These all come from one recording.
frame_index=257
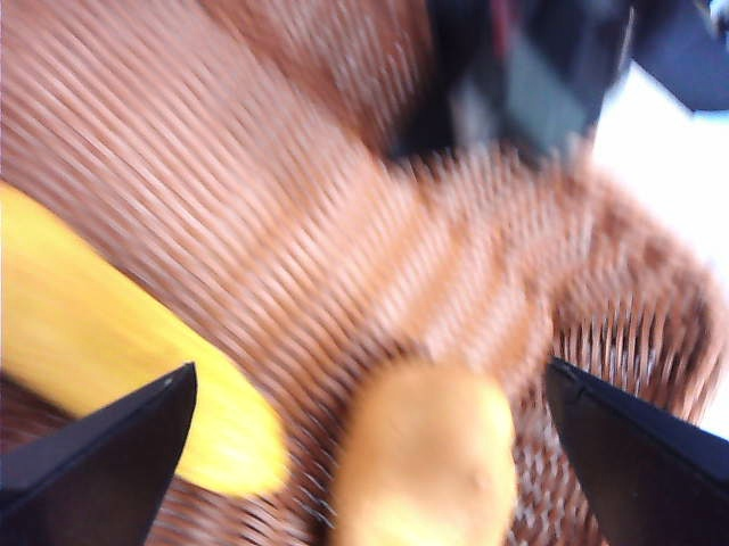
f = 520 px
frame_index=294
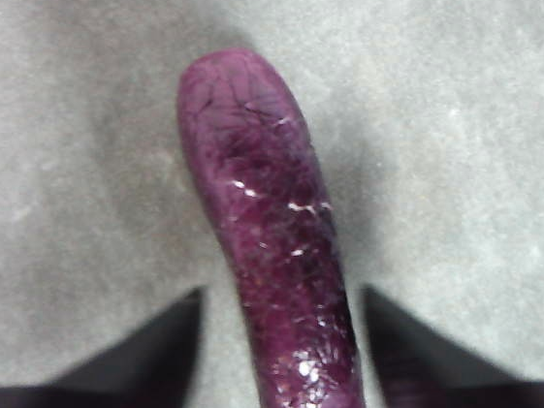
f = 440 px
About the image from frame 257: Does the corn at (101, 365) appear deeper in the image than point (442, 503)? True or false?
False
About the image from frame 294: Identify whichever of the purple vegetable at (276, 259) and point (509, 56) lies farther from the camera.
Point (509, 56) is deeper.
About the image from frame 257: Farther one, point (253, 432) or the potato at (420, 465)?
The potato at (420, 465) is more distant.
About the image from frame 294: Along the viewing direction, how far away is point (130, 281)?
Depth: 15.0 centimetres.
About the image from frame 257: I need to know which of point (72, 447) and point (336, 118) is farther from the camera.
Point (336, 118) sits farther back.
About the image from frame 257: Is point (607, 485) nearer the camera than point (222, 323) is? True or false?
True
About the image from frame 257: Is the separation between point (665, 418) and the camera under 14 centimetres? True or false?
True
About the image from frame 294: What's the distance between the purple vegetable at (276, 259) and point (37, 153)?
I get 9.1 centimetres.
